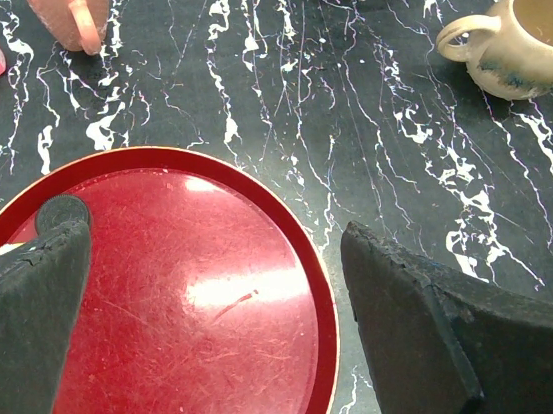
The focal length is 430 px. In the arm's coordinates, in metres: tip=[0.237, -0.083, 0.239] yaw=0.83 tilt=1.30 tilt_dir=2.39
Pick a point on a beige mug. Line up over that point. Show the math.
Beige mug: at (516, 63)
Spot straight below the gripper: (201, 312)
Gap right in the image ~ 0.284 m
Gap up in the image ~ 0.214 m
Image right, in the arm's axes = (cos(yaw), sin(yaw)) = (cos(0.83), sin(0.83)) = (0.675, 0.738)
Image up, in the arm's axes = (-sin(yaw), cos(yaw)) = (-0.738, 0.675)
Move = gap right * image right + gap up * image up = 0.284 * (0.675, 0.738) + 0.214 * (-0.738, 0.675) = (0.034, 0.354) m
Goal = tip + move = (0.237, -0.083) + (0.034, 0.354) = (0.271, 0.271) m
Length of the move = sqrt(0.034**2 + 0.354**2) = 0.356 m
Lined up to begin with (within 0.02 m)? 0.356 >= 0.02, so no
